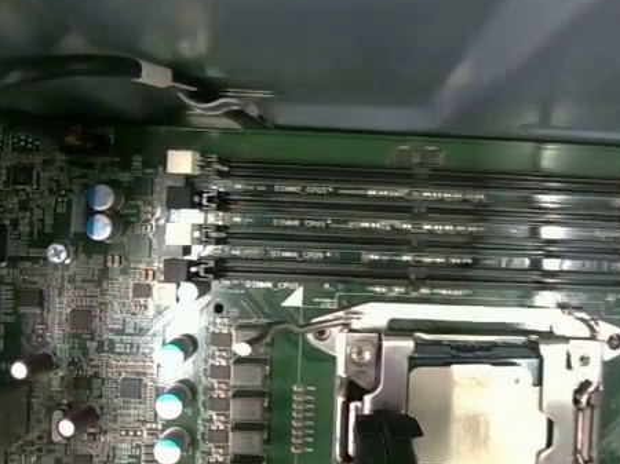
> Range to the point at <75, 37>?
10.9 centimetres
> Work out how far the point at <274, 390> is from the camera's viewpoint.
17.2 centimetres
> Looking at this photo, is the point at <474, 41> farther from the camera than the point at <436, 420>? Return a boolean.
False
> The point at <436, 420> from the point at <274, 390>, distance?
5.0 centimetres
